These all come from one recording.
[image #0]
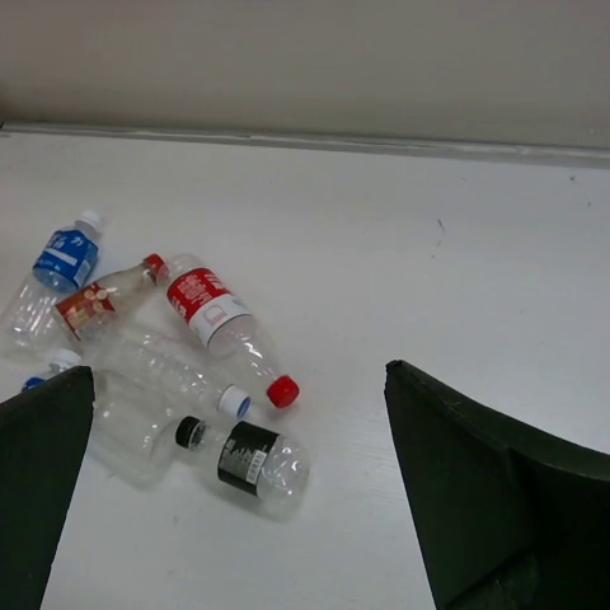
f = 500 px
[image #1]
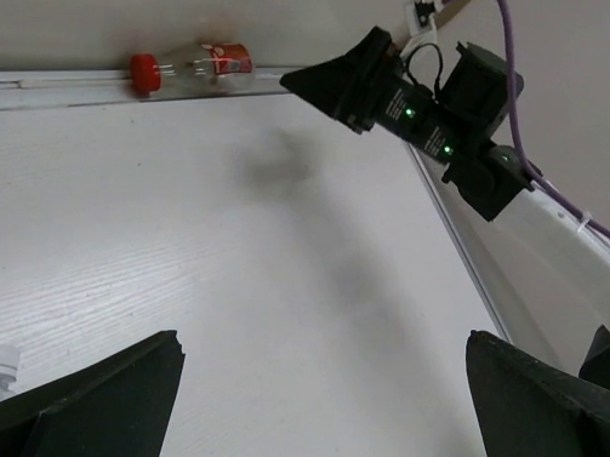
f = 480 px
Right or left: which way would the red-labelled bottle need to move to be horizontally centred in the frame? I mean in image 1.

right

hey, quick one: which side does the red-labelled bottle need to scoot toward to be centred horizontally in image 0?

right

